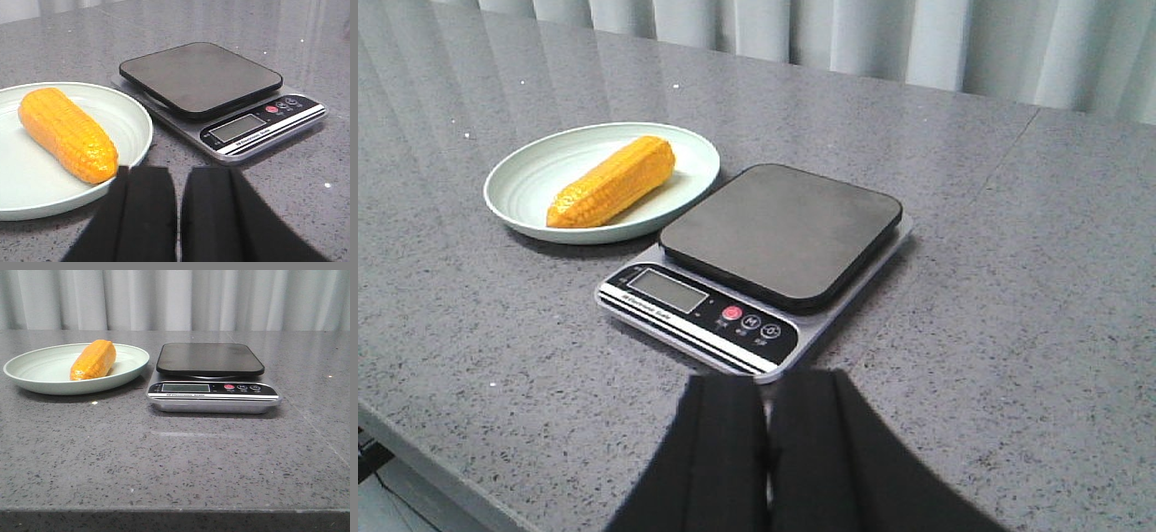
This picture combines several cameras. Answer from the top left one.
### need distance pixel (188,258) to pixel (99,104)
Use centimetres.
Around 39.9 centimetres

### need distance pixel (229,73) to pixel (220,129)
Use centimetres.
Around 9.0 centimetres

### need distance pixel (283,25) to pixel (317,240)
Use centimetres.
Around 47.3 centimetres

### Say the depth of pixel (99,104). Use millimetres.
Around 475 millimetres

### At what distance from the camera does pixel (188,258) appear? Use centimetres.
Around 8.7 centimetres

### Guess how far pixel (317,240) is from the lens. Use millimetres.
Around 329 millimetres

